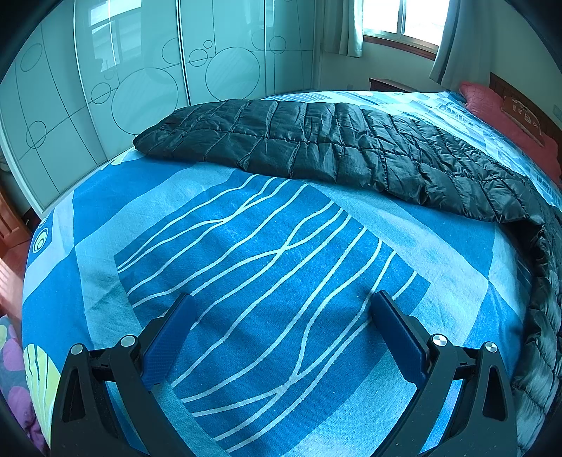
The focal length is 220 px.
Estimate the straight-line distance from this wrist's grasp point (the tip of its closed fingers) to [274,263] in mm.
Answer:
28

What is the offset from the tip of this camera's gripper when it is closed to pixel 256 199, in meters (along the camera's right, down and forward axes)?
(-0.017, -0.060, 0.011)

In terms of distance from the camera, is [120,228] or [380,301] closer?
[380,301]

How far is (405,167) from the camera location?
0.502ft

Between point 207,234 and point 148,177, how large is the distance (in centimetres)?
10.1

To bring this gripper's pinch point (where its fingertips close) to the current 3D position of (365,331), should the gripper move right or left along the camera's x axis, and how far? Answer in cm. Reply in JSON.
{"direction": "right", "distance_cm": 4.0}

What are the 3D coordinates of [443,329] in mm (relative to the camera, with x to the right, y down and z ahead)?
(84, 49, 81)

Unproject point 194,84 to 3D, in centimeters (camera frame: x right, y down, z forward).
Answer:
(-63.9, -110.1, 117.7)

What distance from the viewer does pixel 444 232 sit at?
0.12 m

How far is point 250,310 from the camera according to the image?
0.10 m

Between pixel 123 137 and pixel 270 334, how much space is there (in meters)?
1.70

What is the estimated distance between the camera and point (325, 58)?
1.50 meters

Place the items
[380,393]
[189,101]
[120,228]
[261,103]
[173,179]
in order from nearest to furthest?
1. [380,393]
2. [120,228]
3. [173,179]
4. [261,103]
5. [189,101]

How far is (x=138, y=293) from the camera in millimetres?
102

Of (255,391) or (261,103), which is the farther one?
(261,103)

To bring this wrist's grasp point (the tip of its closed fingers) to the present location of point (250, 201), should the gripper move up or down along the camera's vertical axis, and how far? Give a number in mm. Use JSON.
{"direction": "up", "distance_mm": 58}

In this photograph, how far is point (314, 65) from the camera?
162.8cm

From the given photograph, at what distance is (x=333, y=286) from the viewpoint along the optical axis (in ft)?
0.34

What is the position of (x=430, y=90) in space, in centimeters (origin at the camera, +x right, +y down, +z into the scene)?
(108.9, -107.4, 101.7)

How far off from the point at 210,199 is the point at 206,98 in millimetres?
1655

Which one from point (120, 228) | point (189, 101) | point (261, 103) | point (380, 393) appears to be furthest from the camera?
point (189, 101)

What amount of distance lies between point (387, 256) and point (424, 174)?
3.82 inches

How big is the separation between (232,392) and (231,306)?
0.137ft

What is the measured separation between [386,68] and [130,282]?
1982 millimetres

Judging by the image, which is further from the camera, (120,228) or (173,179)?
(173,179)

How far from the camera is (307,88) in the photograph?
1809 millimetres

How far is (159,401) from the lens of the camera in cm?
6.4
